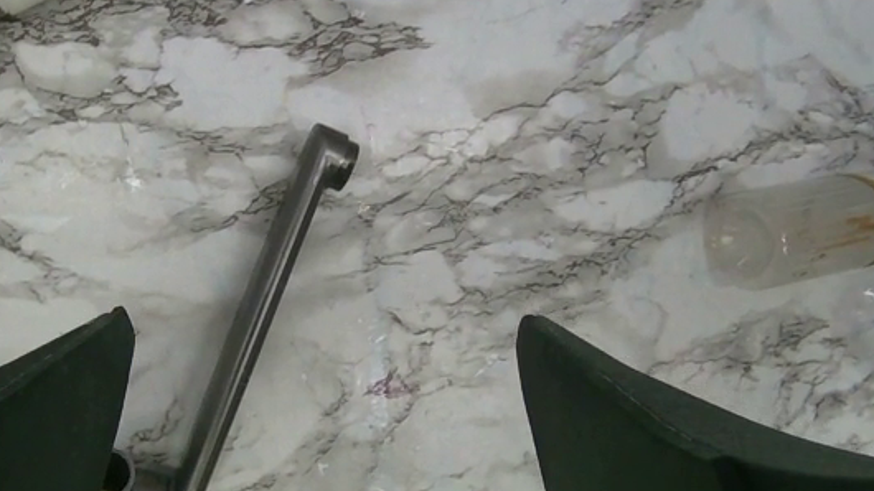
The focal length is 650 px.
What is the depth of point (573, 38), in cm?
33.9
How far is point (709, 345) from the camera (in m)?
0.375
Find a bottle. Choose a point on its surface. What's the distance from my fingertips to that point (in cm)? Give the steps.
Where the fingertips would meet: at (323, 329), depth ≈ 14.9 cm
Bottle: at (782, 234), depth ≈ 32.3 cm
Ahead = object depth - fingertip depth = 32.3 - 14.9 = 17.4 cm
Right of the fingertips ≈ 22.3 cm
Down from the fingertips ≈ -2.5 cm
Distance = sqrt(ahead^2 + right^2 + down^2) = sqrt(17.4^2 + 22.3^2 + (-2.5)^2) = 28.4 cm
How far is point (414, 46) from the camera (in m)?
0.316
